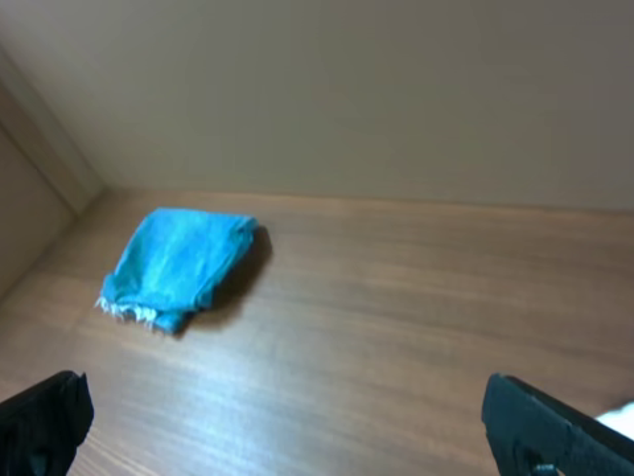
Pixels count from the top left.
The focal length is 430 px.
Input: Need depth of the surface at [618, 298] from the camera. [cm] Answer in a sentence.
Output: The z-distance from the camera to the surface at [618, 298] is 53.3 cm.
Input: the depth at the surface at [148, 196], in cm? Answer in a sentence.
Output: The range from the camera to the surface at [148, 196] is 98.1 cm.
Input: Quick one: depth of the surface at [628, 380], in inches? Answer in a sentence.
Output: In this image, the depth of the surface at [628, 380] is roughly 18.5 in.
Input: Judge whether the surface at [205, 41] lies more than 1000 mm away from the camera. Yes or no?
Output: no
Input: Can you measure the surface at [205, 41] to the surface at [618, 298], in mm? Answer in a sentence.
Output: A straight line from the surface at [205, 41] to the surface at [618, 298] would be 638 mm long.
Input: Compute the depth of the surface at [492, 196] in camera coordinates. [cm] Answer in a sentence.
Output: Measured from the camera, the surface at [492, 196] is 65.8 cm away.
